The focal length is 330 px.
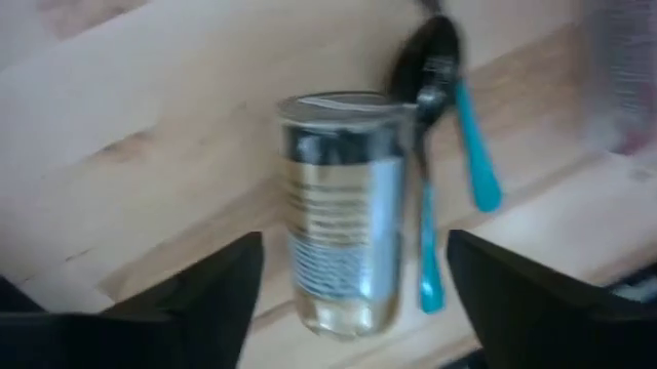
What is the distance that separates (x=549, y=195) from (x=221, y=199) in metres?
0.22

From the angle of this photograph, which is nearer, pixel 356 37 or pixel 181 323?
pixel 181 323

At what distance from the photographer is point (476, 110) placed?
19.3 cm

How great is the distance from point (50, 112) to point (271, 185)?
104 millimetres

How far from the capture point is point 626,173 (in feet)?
0.81

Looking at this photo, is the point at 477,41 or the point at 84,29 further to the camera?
the point at 477,41

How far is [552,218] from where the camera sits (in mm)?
248

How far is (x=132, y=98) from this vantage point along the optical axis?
15.0 centimetres

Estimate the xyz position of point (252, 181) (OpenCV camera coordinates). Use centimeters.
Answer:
(-4.3, -0.3, 18.0)

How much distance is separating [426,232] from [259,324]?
5.10 inches

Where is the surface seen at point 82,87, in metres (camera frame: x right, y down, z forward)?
(-0.108, -0.044, 0.144)

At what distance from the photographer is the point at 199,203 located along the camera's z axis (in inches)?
7.05

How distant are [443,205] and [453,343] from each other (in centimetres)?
14.5

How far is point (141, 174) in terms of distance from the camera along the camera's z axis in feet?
0.54

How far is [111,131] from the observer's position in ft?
0.50

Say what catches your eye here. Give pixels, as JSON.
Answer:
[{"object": "small glass jar", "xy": [345, 246]}]

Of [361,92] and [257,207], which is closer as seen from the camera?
[361,92]

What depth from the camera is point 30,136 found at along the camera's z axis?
0.483ft
